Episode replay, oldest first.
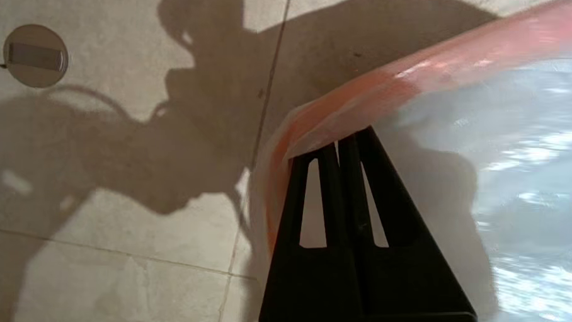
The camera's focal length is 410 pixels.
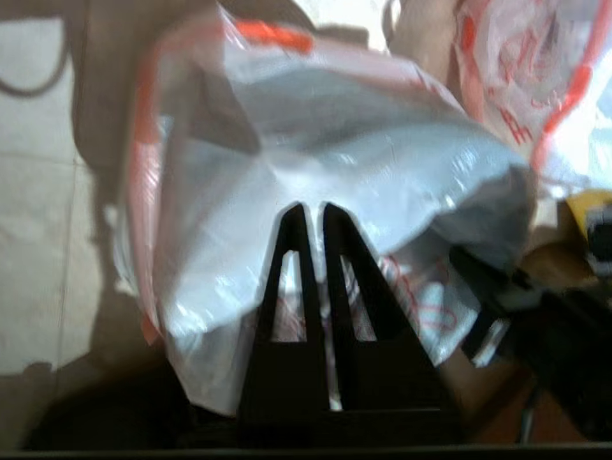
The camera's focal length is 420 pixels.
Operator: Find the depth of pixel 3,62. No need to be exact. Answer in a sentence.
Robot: It's about 35 centimetres away.
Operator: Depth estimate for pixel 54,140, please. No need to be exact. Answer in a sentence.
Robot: The depth is 40 centimetres.
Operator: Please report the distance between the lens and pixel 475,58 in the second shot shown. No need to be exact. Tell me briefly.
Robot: Roughly 49 centimetres from the viewpoint.
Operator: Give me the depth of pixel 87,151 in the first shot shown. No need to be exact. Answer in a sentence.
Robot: The camera is 42 centimetres from pixel 87,151 in the first shot shown.
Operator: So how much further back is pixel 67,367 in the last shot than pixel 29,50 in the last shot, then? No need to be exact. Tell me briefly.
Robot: 23 centimetres farther.
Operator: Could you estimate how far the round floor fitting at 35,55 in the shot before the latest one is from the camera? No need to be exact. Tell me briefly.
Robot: Looks like 40 centimetres.
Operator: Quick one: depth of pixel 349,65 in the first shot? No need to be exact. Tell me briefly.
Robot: Somewhere near 40 centimetres.
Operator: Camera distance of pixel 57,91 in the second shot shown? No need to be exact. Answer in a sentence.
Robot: It's roughly 38 centimetres from the lens.
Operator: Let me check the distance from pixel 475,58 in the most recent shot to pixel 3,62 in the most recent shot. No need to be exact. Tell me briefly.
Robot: Somewhere around 49 centimetres.
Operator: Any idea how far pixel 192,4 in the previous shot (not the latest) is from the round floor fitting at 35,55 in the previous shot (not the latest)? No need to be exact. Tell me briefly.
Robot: Estimated: 16 centimetres.
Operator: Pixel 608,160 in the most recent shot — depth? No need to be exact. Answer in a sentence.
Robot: It's about 35 centimetres away.
